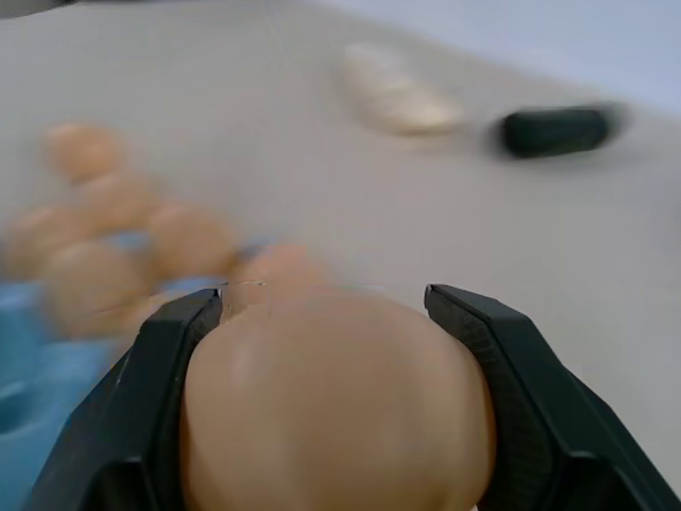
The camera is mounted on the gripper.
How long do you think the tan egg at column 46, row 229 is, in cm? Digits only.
4
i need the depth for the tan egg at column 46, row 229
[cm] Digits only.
21
